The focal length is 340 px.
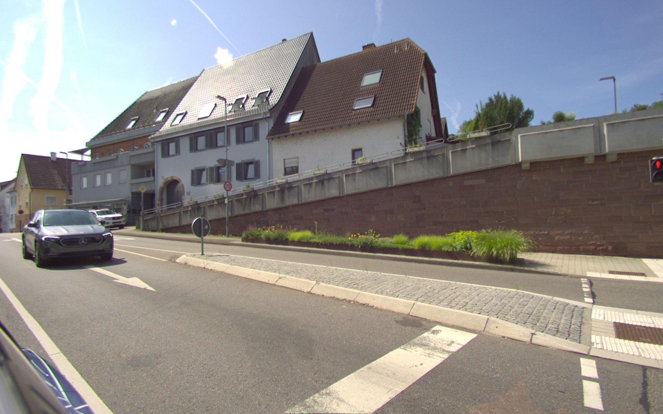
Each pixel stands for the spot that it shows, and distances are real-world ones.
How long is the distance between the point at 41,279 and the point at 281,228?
10059 millimetres

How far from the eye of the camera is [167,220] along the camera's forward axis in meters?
24.4

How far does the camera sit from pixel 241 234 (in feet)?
67.9

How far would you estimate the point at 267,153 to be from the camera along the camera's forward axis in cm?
2533

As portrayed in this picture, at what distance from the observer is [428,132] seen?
82.7 feet

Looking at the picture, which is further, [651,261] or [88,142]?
[88,142]

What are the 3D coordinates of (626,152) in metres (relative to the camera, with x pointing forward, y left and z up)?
(11.54, -10.05, 1.74)

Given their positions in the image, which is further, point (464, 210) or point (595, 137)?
point (464, 210)

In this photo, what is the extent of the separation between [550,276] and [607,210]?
206 inches

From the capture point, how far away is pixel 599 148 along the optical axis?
1164 centimetres

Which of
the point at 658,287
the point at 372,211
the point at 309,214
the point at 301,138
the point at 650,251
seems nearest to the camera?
the point at 658,287

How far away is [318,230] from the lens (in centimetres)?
1783

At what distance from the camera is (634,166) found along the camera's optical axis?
1139 centimetres

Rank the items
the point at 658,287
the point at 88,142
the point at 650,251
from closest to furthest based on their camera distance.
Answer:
the point at 658,287 → the point at 650,251 → the point at 88,142

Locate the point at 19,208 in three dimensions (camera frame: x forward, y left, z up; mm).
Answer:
(47958, 42714, -356)

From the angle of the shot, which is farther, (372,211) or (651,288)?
(372,211)

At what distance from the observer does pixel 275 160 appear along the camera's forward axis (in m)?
24.9

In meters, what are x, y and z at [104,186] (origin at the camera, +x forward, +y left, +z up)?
(35.08, 22.58, 1.94)

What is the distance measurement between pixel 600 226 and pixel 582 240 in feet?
2.27

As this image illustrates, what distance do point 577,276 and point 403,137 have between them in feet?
43.3

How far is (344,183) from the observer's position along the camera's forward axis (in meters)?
17.0

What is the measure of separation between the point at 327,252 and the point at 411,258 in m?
3.42

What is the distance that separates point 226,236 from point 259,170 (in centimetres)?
624
